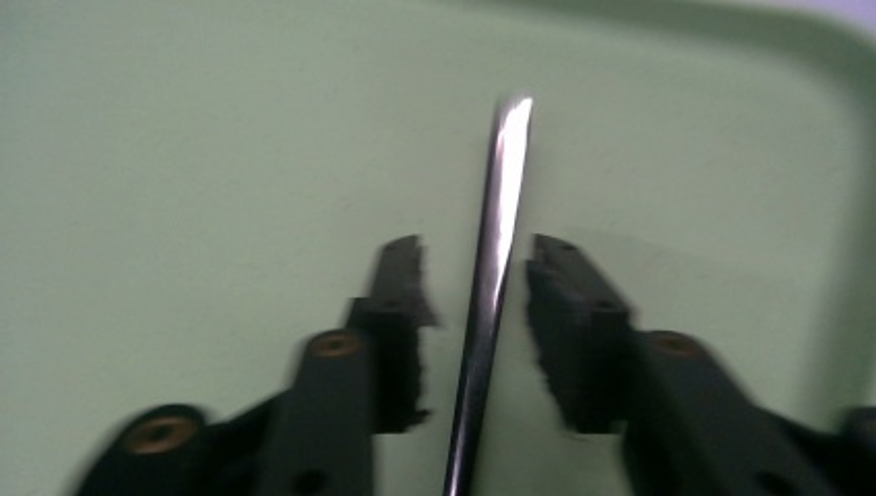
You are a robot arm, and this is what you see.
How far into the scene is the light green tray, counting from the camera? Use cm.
15.6 centimetres
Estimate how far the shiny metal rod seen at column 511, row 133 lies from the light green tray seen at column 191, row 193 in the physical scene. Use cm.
11.1 centimetres
